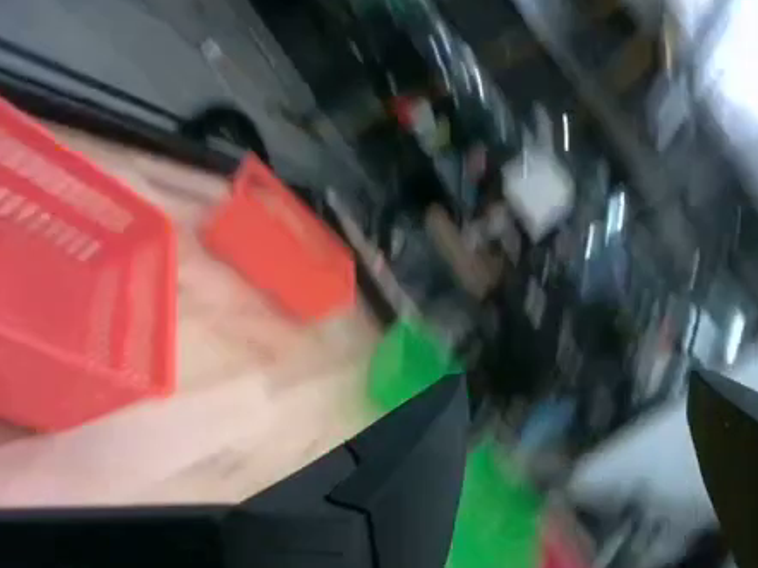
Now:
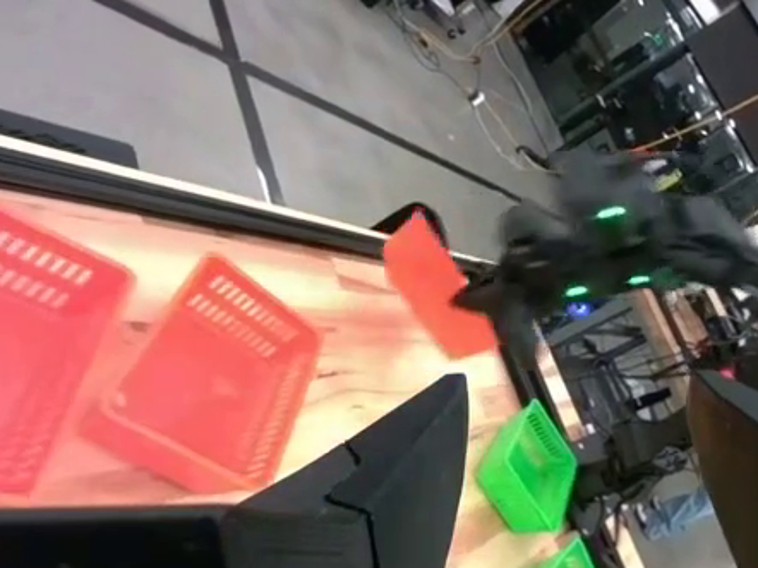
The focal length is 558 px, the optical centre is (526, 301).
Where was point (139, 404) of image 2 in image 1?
out of view
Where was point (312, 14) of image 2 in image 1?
out of view
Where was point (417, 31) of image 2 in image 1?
out of view
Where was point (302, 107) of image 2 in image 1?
out of view
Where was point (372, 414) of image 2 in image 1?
[240, 335]
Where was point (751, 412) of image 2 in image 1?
on the gripper
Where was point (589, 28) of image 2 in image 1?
out of view
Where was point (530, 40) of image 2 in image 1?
out of view
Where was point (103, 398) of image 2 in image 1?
out of view
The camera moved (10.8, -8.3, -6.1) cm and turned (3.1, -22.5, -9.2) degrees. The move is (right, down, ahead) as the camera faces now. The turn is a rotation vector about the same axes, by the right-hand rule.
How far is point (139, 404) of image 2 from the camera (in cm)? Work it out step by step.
Match in image 1: out of view, so can't triangulate
Estimated depth ≈ 37.1 cm
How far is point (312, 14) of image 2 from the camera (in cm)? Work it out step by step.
Match in image 1: out of view, so can't triangulate
Estimated depth ≈ 265.5 cm
